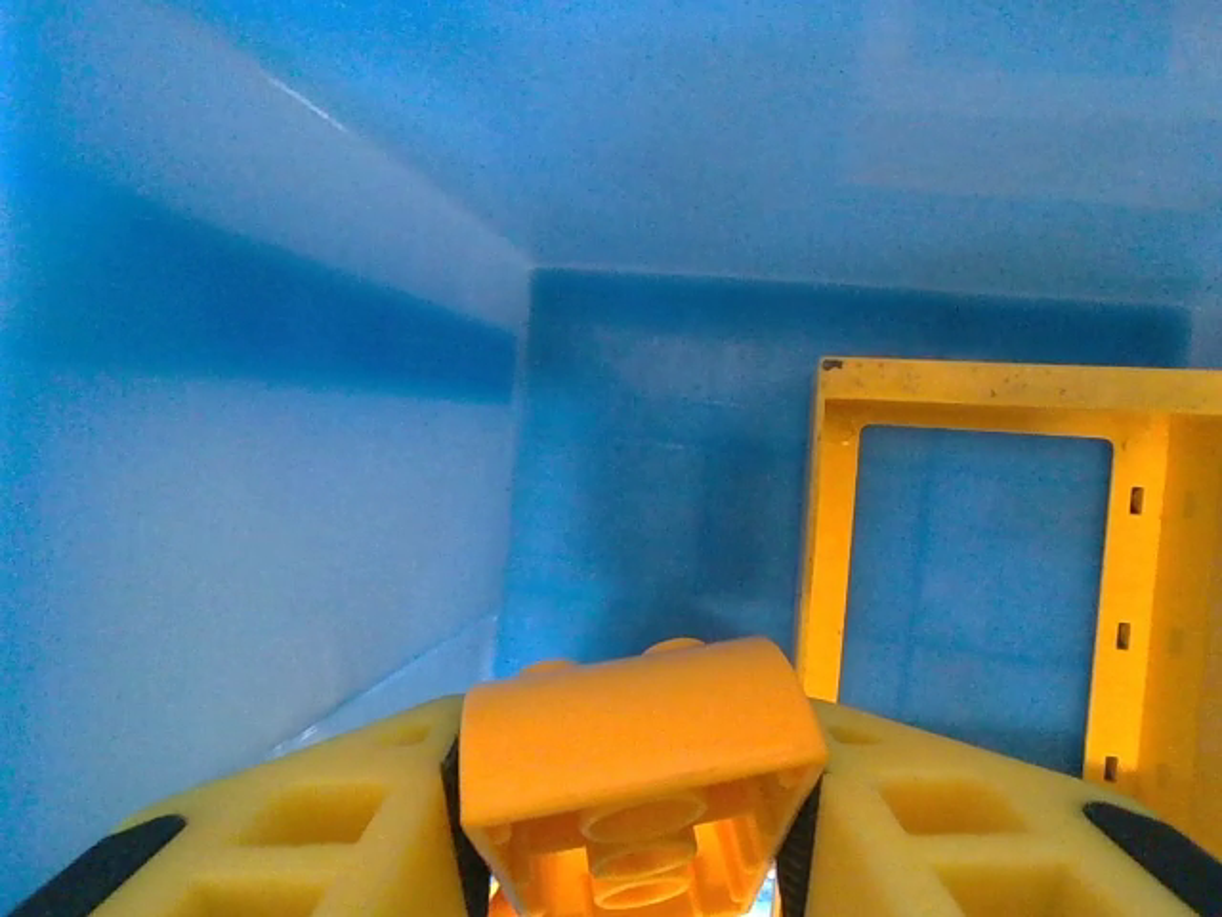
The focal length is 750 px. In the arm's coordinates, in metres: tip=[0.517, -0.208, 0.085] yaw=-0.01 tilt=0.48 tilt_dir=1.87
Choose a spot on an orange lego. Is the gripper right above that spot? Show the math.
Orange lego: at (638, 784)
Spot straight below the gripper: (631, 732)
Offset right in the image ~ 0.006 m
Offset up in the image ~ 0.005 m (measured in the arm's xy plane; from this camera angle, the point appears below the landing spot)
Image right, in the arm's axes = (cos(yaw), sin(yaw)) = (cos(-0.01), sin(-0.01)) = (1.000, -0.010)
Image up, in the arm's axes = (-sin(yaw), cos(yaw)) = (0.010, 1.000)
Move = offset right * image right + offset up * image up = 0.006 * (1.000, -0.010) + 0.005 * (0.010, 1.000) = (0.006, 0.005) m
Goal = tip + move = (0.517, -0.208) + (0.006, 0.005) = (0.523, -0.203) m
Distance to move = sqrt(0.006**2 + 0.005**2) = 0.008 m
Lined up (within 0.02 m)? 0.008 < 0.02, so yes
